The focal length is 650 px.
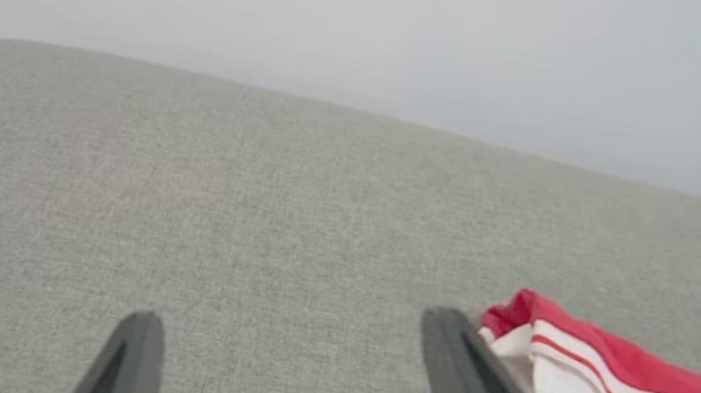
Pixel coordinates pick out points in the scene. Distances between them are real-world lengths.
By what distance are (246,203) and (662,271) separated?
21.5 cm

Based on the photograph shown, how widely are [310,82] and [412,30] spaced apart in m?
0.102

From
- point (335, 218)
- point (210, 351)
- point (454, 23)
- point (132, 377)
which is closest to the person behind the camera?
point (132, 377)

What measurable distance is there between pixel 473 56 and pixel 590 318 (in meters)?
0.355

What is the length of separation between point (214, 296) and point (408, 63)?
39.2 cm

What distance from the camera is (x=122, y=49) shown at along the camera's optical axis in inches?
22.72

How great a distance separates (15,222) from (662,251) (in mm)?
326

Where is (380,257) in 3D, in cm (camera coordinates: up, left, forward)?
(-2.9, -1.3, 30.4)

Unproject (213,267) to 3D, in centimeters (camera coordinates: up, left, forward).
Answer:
(-3.1, 6.1, 27.8)

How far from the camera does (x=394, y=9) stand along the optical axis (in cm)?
57.5

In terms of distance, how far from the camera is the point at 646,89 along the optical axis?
636 millimetres

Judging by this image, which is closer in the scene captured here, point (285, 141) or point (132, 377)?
point (132, 377)

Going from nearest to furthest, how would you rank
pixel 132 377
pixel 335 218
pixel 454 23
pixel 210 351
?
pixel 132 377 → pixel 210 351 → pixel 335 218 → pixel 454 23

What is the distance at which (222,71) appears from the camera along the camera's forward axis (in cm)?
59.5

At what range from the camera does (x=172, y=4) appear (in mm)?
559

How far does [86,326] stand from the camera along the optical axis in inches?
9.49

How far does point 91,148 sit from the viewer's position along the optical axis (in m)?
0.330

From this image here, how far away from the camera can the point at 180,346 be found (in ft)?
0.797

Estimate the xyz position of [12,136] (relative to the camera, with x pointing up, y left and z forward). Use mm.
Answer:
(32, 177, 326)

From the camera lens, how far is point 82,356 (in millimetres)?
230

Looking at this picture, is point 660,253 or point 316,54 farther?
point 316,54

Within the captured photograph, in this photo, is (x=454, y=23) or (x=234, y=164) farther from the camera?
(x=454, y=23)

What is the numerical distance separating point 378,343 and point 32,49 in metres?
0.302
